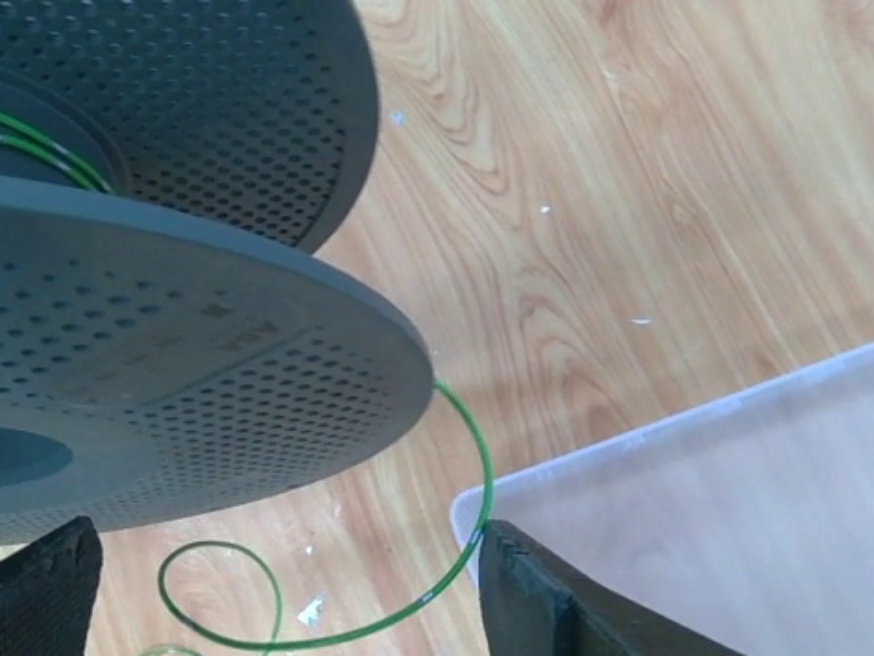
<question>Fingertips: closer than 9 cm to the perforated inner flange at (109,328)?
A) Yes B) No</question>
<answer>A</answer>
